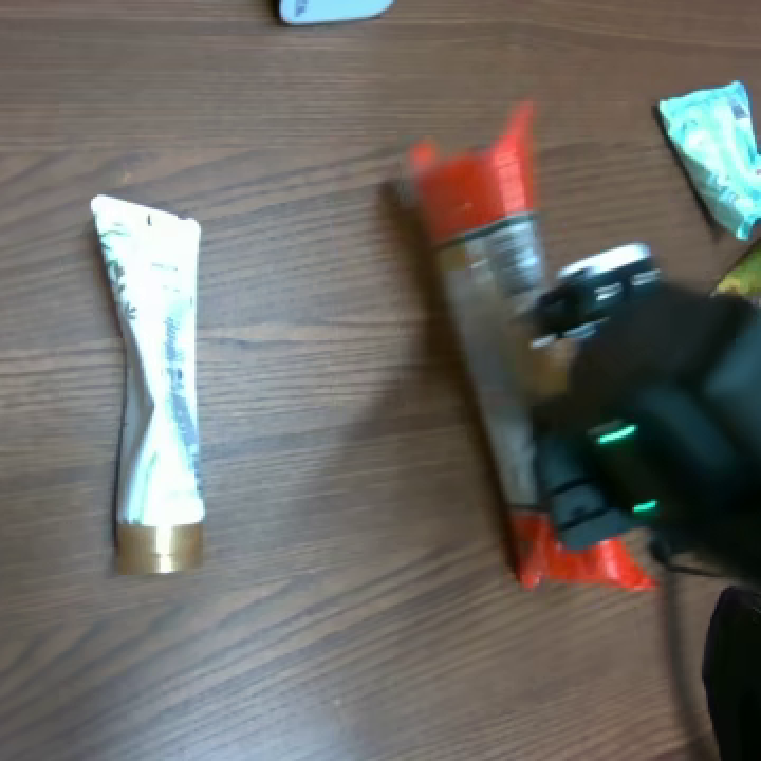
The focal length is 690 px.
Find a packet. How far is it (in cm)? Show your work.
Position in the image: (149, 239)
Edges: (145, 207), (170, 572)
Apparent size = sqrt((170 - 145)**2 + (572 - 207)**2) = 366 px
Physical size ~ 21.1 cm
Depth = focal length * physical size / apparent size = 690 * 21.1 / 366 = 39.8 cm
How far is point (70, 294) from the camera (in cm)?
41.6
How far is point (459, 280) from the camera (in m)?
0.426
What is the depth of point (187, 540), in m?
0.381
